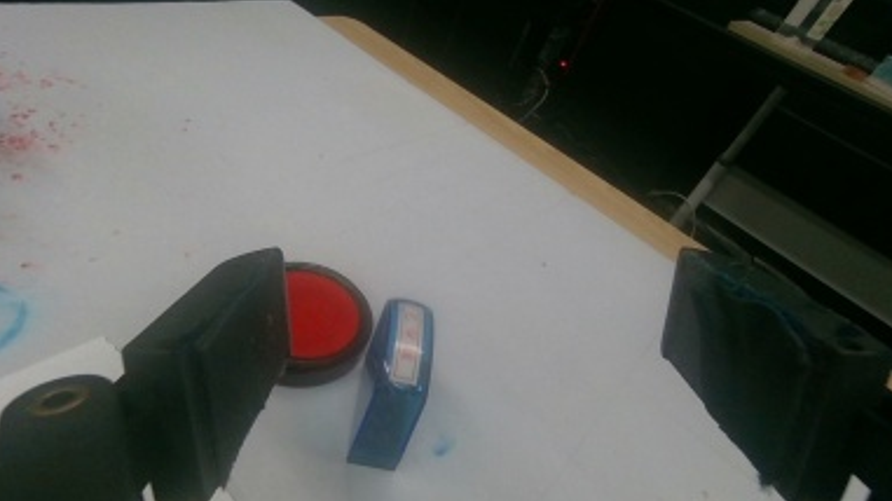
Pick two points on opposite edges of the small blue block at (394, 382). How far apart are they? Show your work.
Real size ~ 7.0 cm
Endpoints: (379, 468), (410, 300)
Apparent size = sqrt((410 - 379)**2 + (468 - 300)**2) = 171 px
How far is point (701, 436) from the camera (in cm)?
27.8
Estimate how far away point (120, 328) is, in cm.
22.3
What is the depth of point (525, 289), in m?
0.325
